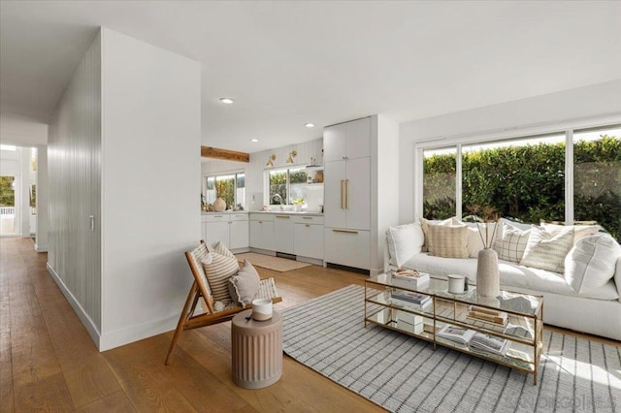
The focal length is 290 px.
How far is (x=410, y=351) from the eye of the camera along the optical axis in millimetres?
2154

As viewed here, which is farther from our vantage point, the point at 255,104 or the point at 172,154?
the point at 255,104

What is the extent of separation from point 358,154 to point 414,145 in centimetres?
90

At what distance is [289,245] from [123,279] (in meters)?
3.49

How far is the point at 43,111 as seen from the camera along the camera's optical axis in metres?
4.16

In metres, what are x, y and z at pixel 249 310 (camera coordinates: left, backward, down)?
(0.41, -1.99, 0.71)

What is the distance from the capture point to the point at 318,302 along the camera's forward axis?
3.17 m

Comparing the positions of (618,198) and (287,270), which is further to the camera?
(287,270)

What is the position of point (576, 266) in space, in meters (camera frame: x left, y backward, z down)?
(-2.22, -2.44, 0.50)

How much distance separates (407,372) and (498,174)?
3.09 meters

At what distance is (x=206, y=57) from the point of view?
259 centimetres

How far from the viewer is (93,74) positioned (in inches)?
91.9

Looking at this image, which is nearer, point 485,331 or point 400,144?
point 485,331

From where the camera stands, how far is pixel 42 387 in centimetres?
173

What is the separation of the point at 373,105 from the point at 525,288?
8.69ft

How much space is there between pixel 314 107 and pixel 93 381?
3.50m

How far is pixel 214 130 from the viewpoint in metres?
5.18

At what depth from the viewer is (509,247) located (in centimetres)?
317

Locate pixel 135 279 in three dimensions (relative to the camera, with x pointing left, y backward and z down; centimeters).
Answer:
(138, -231, 58)

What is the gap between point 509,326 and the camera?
205 cm

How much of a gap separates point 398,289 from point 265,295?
108cm

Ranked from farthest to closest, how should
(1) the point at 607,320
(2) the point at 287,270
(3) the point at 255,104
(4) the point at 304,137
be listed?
1. (4) the point at 304,137
2. (2) the point at 287,270
3. (3) the point at 255,104
4. (1) the point at 607,320

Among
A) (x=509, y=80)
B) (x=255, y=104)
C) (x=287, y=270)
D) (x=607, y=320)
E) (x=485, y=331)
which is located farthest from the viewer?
(x=287, y=270)
